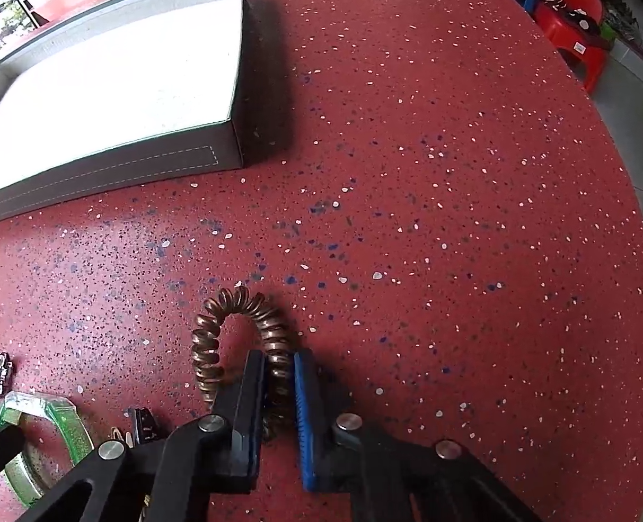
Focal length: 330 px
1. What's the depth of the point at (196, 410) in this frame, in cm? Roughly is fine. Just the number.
12
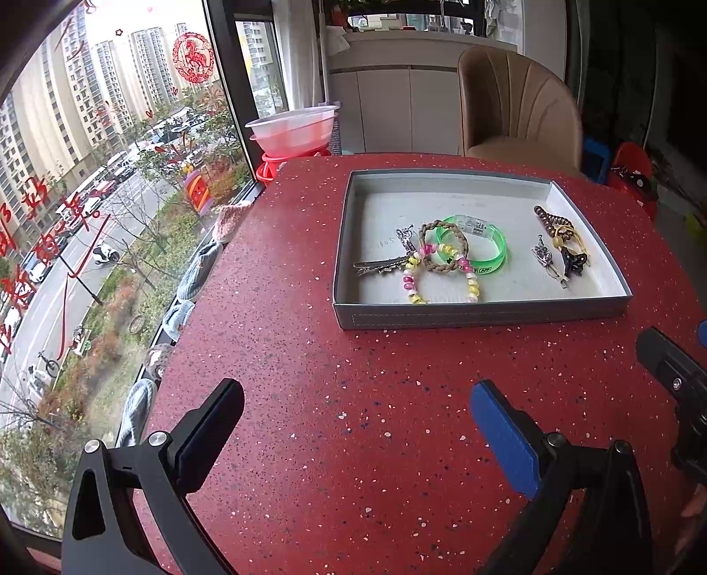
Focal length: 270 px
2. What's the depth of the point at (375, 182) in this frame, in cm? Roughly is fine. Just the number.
33
